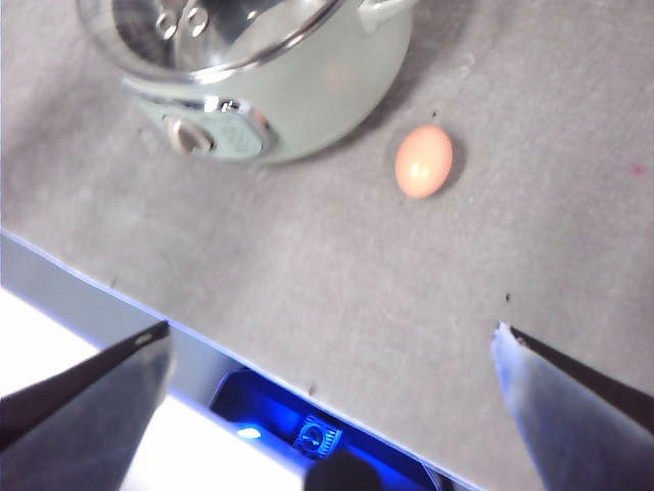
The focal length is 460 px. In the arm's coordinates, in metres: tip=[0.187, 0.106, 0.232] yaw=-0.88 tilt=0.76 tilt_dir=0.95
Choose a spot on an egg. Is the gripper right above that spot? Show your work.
Egg: at (424, 160)
Where the gripper would land: (404, 382)
Offset right in the image ≈ 0.026 m
Offset up in the image ≈ 0.157 m
Image right, in the arm's axes = (cos(yaw), sin(yaw)) = (cos(-0.88), sin(-0.88)) = (0.637, -0.771)
Image up, in the arm's axes = (-sin(yaw), cos(yaw)) = (0.771, 0.637)
Move = offset right × image right + offset up × image up = 0.026 × (0.637, -0.771) + 0.157 × (0.771, 0.637) = (0.138, 0.080) m
Target = tip + move = (0.187, 0.106) + (0.138, 0.080) = (0.325, 0.186) m
Distance to move = √(0.138² + 0.080²) = 0.160 m
Lined up (within 0.02 m)? 0.160 ≥ 0.02, so no
